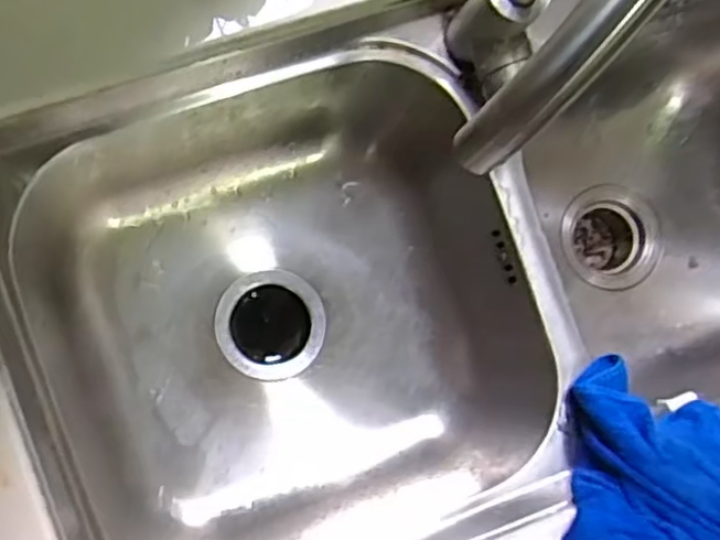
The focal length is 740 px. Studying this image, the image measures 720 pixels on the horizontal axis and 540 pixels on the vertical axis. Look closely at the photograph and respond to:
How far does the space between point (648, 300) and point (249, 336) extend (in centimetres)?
40.5

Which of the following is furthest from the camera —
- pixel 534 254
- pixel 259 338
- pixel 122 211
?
pixel 259 338

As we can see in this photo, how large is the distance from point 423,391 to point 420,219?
0.559 feet

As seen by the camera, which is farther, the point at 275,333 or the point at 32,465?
the point at 275,333

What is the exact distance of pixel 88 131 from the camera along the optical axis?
527 millimetres

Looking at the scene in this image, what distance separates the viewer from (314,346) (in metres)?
0.729

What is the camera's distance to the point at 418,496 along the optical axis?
62.5cm

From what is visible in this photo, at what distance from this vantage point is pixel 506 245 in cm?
60.8

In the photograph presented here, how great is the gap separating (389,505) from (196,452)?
0.632 feet

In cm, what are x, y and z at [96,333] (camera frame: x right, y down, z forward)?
(-24.5, 5.9, 65.8)

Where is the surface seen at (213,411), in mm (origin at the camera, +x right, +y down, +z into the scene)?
(-144, 138, 698)

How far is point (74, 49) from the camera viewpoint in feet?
1.662

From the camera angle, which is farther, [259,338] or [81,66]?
[259,338]

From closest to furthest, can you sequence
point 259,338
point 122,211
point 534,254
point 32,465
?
point 32,465
point 534,254
point 122,211
point 259,338

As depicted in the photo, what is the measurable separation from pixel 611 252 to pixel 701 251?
0.083 metres

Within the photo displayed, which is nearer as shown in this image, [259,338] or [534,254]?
[534,254]

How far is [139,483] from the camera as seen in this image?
648mm

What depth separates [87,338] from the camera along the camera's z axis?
2.127ft

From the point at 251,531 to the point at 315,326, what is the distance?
0.207m

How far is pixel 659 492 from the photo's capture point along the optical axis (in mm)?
530

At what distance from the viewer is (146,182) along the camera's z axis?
66.4 centimetres

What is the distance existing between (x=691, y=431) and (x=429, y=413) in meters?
0.235

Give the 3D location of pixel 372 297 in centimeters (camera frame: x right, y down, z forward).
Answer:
(1.0, 2.8, 74.5)
